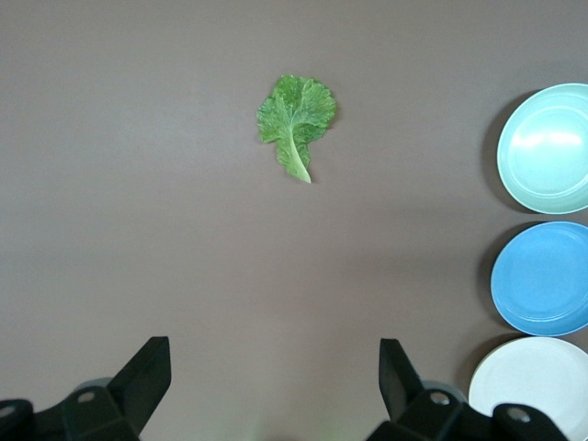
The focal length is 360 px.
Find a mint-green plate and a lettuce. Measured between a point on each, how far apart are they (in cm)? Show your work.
Mint-green plate: at (544, 138), depth: about 55.7 cm
Lettuce: at (297, 114), depth: about 57.2 cm
Offset across the image: about 39.2 cm
Depth offset = 57.2 - 55.7 = 1.5 cm
Total distance = sqrt(offset across the image^2 + depth offset^2) = sqrt(39.2^2 + 1.5^2) = 39.2 cm
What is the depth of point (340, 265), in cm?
62.3
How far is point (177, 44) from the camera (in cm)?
57.5
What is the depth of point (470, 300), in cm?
62.0
